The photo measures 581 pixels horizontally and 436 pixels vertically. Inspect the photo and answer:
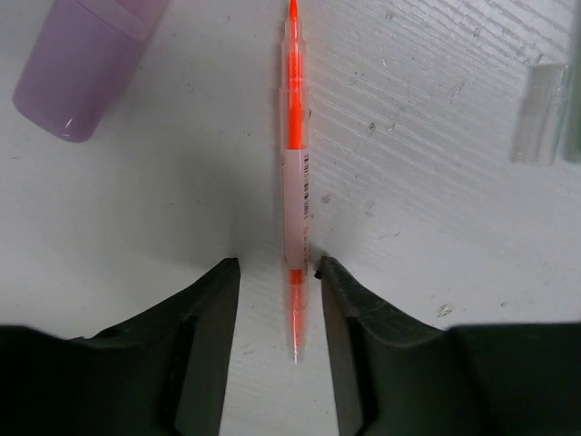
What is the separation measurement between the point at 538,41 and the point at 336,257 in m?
0.10

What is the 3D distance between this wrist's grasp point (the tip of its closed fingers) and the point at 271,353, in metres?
0.05

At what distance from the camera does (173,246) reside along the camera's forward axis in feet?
0.48

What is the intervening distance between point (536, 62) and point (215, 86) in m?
0.10

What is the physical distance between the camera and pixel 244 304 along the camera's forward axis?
0.16 metres

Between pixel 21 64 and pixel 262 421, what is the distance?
19.5 centimetres

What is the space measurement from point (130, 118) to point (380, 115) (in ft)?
0.28

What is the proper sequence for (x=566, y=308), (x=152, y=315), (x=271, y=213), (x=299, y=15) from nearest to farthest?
1. (x=152, y=315)
2. (x=299, y=15)
3. (x=271, y=213)
4. (x=566, y=308)

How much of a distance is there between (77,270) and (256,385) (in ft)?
0.34

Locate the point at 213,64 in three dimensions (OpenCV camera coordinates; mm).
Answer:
(-26, -52, 115)

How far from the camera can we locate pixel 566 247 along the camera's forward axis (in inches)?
5.71

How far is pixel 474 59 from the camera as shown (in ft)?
0.37

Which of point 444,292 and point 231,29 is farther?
point 444,292

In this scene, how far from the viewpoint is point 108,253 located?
147 millimetres

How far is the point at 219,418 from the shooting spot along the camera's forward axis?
4.21 inches

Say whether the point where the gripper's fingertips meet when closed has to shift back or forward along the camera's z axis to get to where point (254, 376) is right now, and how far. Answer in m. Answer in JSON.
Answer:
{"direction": "forward", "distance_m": 0.030}

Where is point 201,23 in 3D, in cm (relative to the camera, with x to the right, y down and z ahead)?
(-2.9, -6.2, 10.9)

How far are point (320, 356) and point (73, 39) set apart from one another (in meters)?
0.16

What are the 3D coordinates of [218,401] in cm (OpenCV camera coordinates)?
(-2.2, 5.3, 10.5)

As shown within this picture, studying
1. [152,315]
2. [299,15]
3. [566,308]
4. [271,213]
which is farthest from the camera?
[566,308]

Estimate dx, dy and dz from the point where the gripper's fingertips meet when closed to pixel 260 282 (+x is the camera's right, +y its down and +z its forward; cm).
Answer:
(-0.8, 0.9, 0.4)

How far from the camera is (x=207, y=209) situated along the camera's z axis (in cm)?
13.8

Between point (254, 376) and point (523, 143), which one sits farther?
point (254, 376)

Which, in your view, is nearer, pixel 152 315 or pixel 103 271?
pixel 152 315

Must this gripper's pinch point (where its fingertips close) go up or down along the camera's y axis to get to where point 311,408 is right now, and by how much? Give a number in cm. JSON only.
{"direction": "down", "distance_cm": 8.3}

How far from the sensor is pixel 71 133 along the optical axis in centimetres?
11.3

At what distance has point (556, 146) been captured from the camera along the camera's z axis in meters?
0.13
